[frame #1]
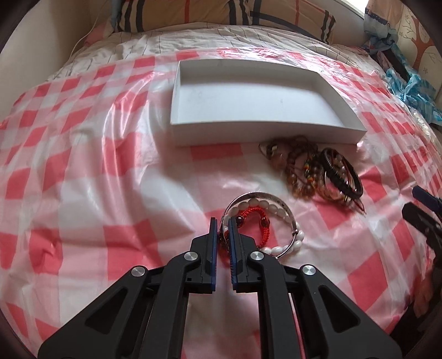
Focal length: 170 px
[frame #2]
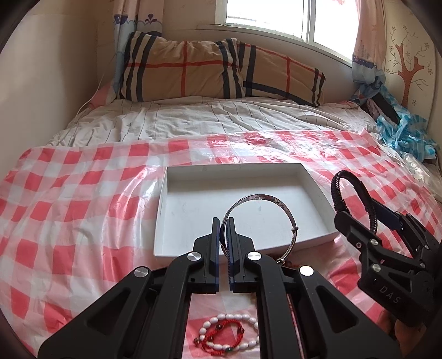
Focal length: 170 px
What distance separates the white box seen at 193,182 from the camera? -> 0.332 meters
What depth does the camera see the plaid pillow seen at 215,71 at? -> 0.702 meters
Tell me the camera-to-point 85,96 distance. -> 0.679 meters
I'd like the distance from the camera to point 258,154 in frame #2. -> 0.445 meters
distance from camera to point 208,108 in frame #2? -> 0.685 meters
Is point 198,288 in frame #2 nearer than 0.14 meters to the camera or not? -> yep
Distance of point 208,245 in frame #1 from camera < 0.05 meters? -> nope
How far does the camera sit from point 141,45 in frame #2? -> 0.572 meters
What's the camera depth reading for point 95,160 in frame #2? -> 0.375 meters
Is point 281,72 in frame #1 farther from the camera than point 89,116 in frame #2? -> nope
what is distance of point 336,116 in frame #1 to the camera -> 0.250 meters
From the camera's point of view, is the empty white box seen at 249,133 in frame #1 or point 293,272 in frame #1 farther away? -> the empty white box seen at 249,133 in frame #1
